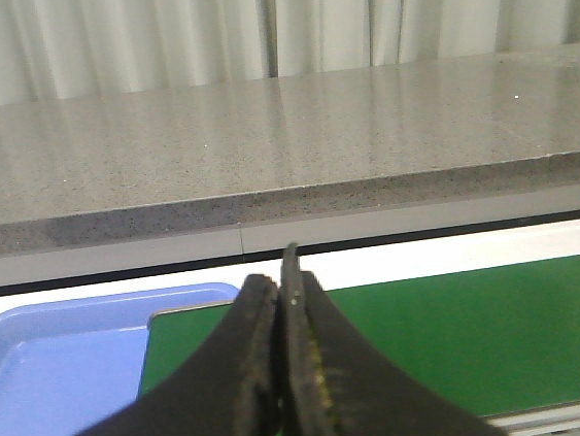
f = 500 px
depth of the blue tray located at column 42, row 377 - 0.48 m
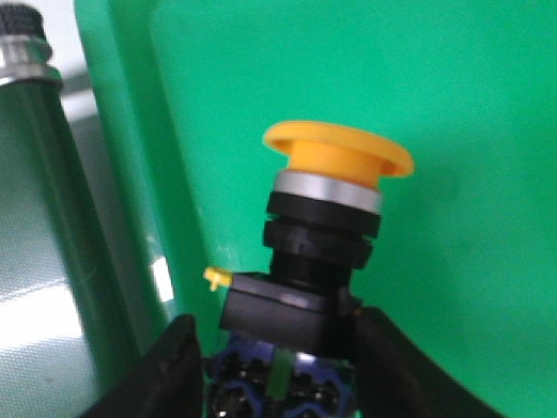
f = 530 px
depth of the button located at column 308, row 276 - 0.11 m
